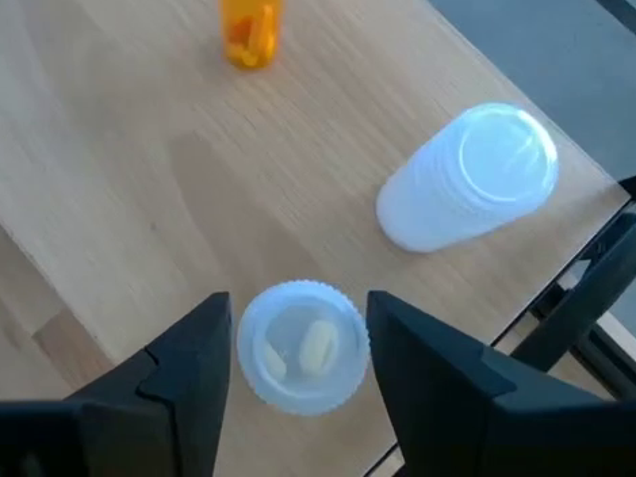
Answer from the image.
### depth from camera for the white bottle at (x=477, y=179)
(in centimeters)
approximately 11.5 cm

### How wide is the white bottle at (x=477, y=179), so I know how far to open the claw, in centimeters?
approximately 3.2 cm

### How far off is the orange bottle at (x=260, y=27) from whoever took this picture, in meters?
approximately 0.164 m

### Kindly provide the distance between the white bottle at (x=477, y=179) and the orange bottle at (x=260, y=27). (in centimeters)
approximately 9.8 cm

